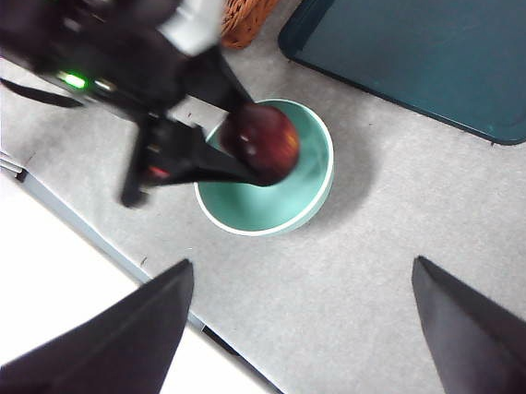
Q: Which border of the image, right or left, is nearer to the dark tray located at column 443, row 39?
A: Right.
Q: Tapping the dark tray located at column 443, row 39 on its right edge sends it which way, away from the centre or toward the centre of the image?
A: Toward the centre.
